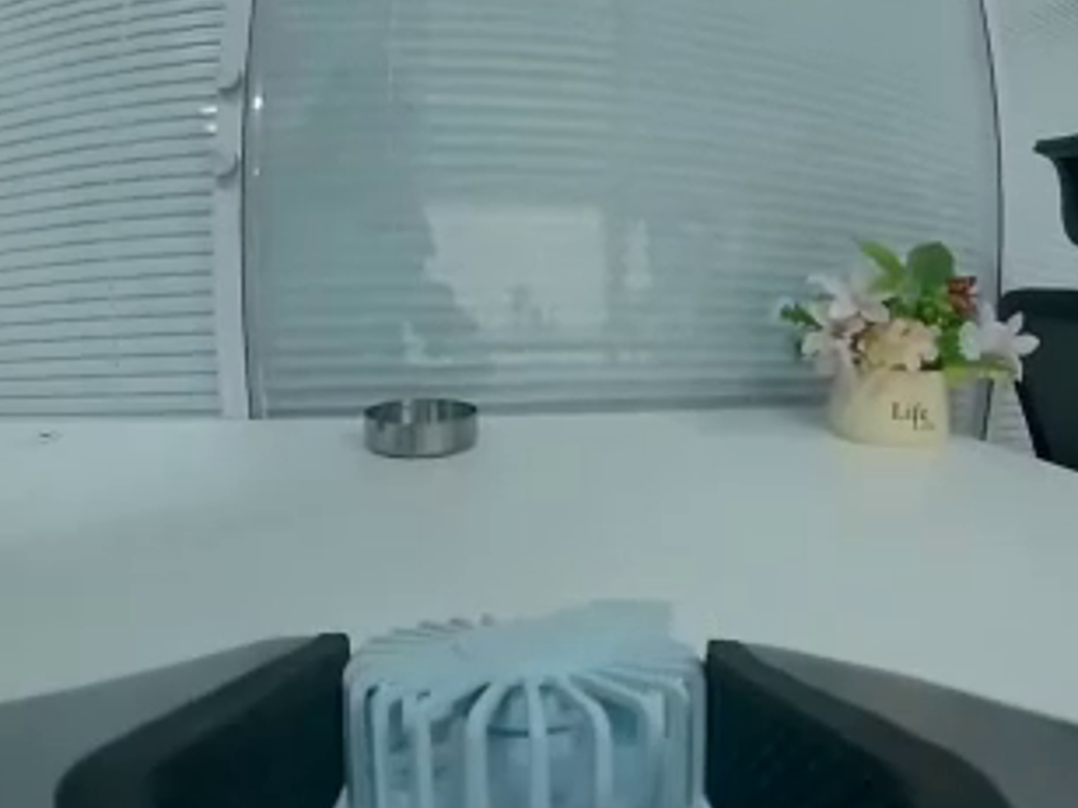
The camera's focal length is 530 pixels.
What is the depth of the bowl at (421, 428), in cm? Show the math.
Actual size ≈ 9.6 cm
Opposite edges: (362, 428), (477, 428)
Size in pixels = 477 - 362 = 115 px
Depth = focal length × actual size / size in pixels = 530 × 9.6 / 115 = 44.2 cm
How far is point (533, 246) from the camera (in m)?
0.569
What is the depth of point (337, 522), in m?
0.297
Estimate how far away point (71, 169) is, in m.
0.471
